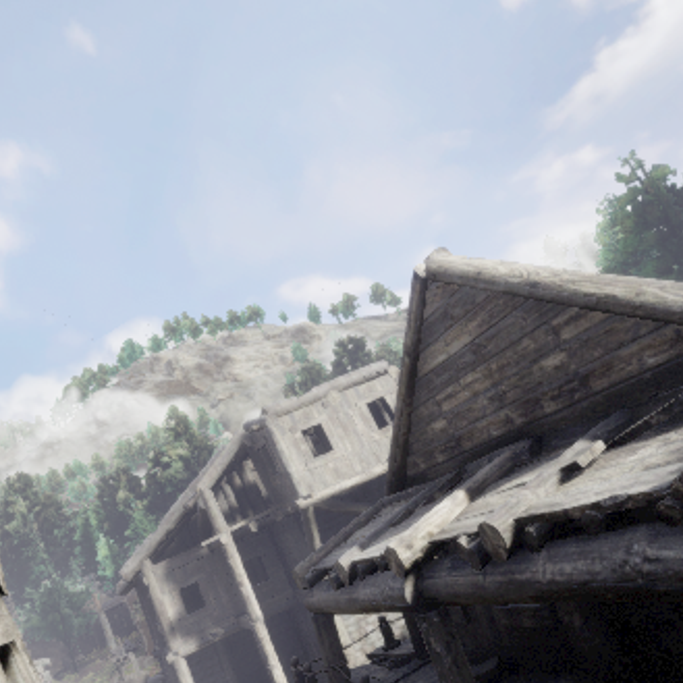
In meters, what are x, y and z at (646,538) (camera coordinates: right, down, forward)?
(2.30, 1.55, 5.32)

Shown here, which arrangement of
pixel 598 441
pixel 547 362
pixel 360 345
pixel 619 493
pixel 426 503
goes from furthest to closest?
pixel 360 345
pixel 426 503
pixel 547 362
pixel 598 441
pixel 619 493

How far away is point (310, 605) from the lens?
11773mm

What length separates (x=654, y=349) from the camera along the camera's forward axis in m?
7.61

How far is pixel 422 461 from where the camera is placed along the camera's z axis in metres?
12.3

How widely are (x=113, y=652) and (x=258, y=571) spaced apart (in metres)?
24.7

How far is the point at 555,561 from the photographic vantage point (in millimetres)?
6121

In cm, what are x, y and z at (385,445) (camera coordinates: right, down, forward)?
(127, 334, 2079)

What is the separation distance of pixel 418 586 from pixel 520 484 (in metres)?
1.82

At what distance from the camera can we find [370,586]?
9363 millimetres

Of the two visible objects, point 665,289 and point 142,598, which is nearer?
point 665,289

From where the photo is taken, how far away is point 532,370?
922 cm

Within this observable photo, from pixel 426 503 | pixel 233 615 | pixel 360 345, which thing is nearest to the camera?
pixel 426 503

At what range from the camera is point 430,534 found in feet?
27.6

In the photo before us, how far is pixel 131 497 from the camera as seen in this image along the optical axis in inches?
2869

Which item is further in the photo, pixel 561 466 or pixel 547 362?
pixel 547 362

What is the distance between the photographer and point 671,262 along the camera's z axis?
33624 mm

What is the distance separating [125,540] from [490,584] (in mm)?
73766

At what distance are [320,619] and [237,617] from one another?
1067 centimetres

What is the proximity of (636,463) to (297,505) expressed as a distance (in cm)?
1386

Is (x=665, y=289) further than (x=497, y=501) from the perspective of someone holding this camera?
No

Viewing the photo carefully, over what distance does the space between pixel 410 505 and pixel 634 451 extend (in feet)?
16.0

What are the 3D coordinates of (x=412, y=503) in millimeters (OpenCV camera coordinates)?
(1135, 2757, 11088)
